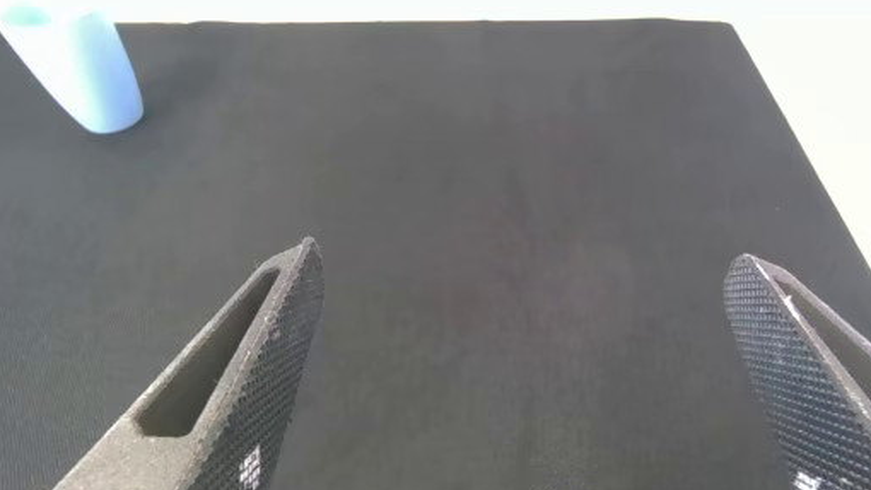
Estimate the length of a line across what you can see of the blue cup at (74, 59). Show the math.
Real size ≈ 7.8 cm
Edges: (43, 86), (115, 26)
Size in pixels = √((115 − 43)² + (86 − 26)²) = 94 px
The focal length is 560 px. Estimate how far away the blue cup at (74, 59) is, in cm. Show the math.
Depth = focal length × real size / size in pixels = 560 × 7.8 / 94 = 46.5 cm
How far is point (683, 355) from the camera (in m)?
0.332
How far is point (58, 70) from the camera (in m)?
0.438
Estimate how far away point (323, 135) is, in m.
0.491
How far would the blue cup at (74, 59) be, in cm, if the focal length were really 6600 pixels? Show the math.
Depth = focal length × real size / size in pixels = 6600 × 7.8 / 94 = 547.7 cm
